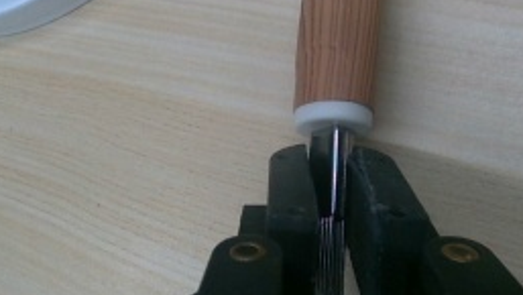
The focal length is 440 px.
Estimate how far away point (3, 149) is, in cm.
16.6
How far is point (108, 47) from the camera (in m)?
0.16
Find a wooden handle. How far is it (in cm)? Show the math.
Location: (338, 29)
Endpoints: (302, 6), (377, 12)
Span in the image = sqrt((377 - 302)^2 + (12 - 6)^2) = 75 px
Physical span ≈ 1.5 cm
Depth = focal length * physical span / span in the image = 440 * 1.5 / 75 = 8.8 cm
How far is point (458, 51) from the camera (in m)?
0.11
